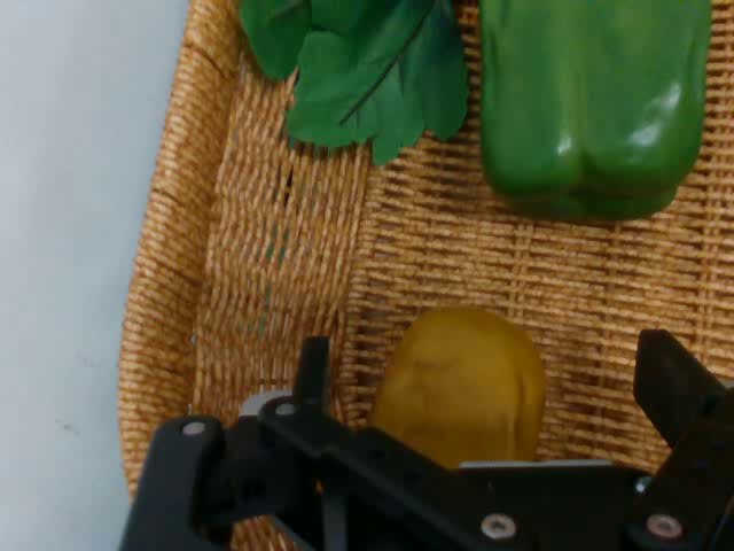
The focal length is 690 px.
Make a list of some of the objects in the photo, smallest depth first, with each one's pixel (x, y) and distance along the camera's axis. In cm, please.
- yellow potato: [461, 385]; 18.2 cm
- green bell pepper: [592, 109]; 18.6 cm
- wicker basket: [252, 245]; 23.4 cm
- green leaf: [276, 30]; 23.4 cm
- green leaf: [391, 72]; 26.0 cm

